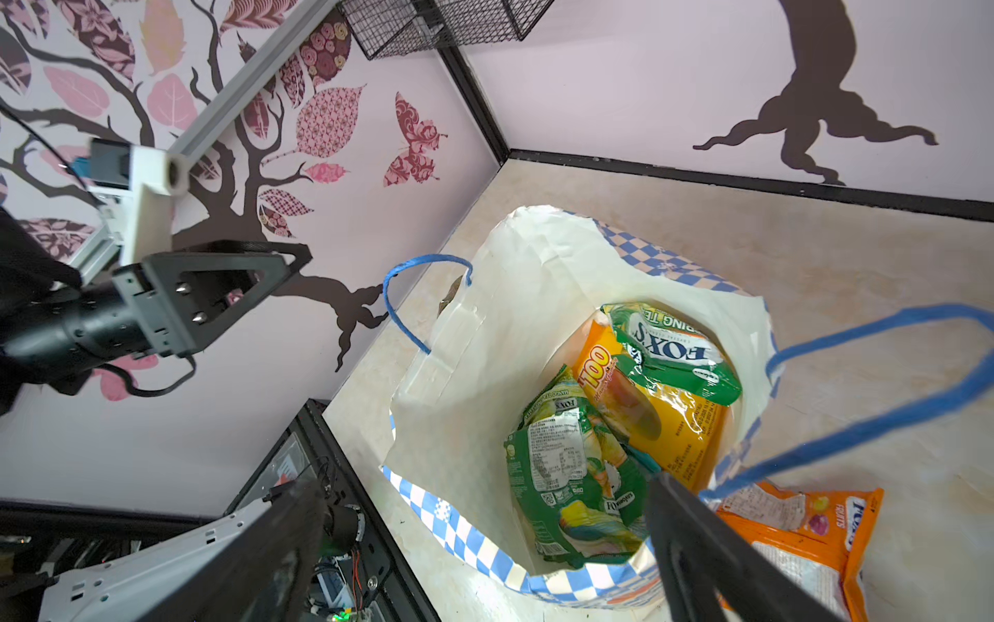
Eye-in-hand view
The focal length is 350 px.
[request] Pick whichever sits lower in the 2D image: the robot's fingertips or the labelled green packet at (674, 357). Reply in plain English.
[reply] The robot's fingertips are lower in the 2D image.
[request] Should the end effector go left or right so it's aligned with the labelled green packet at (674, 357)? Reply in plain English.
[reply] The labelled green packet at (674, 357) lies to the gripper's right.
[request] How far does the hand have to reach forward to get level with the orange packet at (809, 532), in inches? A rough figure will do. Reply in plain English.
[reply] Along the gripper's pointing direction, the orange packet at (809, 532) lies ahead of the fingertips by 5 inches.
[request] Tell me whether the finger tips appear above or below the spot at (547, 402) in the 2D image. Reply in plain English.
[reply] The finger tips appear below the spot at (547, 402) in the 2D image.
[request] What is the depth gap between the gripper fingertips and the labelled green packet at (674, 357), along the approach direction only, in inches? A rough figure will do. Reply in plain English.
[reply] The fingertips would draw level with the labelled green packet at (674, 357) after a forward move of 8 inches.
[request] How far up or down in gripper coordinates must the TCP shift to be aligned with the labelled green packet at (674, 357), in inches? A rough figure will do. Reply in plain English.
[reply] The gripper's vertical error to the labelled green packet at (674, 357), expressed in its own frame, is 4 inches down.
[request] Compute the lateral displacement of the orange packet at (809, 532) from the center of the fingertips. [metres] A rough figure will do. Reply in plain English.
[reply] The lateral move that lines the hand up with the orange packet at (809, 532) is 0.27 metres to the right.
